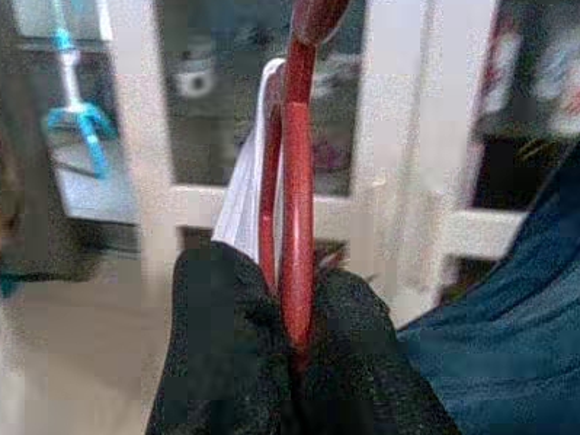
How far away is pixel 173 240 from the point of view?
818 mm

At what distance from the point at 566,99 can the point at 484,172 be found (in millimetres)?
118

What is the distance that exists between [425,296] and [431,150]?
20.3cm

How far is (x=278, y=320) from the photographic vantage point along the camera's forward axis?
0.247ft

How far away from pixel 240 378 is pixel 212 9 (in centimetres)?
79.8

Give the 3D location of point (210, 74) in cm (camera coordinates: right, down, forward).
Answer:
(-11.3, -19.8, 81.3)

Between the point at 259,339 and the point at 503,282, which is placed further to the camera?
the point at 503,282

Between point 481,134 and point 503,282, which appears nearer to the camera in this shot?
point 503,282

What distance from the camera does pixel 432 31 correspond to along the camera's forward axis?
0.61 meters

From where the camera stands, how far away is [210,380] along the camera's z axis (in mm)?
62

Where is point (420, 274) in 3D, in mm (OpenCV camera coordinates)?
(164, 72, 761)

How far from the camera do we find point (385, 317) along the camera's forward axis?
0.257 feet

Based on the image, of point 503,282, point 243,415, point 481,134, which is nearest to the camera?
point 243,415

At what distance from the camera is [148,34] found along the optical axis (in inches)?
26.64

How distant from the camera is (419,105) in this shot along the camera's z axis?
65.8 centimetres

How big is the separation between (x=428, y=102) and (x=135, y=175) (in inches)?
15.17

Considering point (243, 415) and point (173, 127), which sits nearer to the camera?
point (243, 415)

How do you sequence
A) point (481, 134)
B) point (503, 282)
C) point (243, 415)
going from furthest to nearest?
point (481, 134) → point (503, 282) → point (243, 415)

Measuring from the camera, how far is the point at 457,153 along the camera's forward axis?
0.68 meters

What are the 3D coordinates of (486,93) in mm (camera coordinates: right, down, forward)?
(222, -141, 694)

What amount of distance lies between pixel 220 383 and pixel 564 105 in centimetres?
73.4

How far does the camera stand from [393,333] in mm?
75
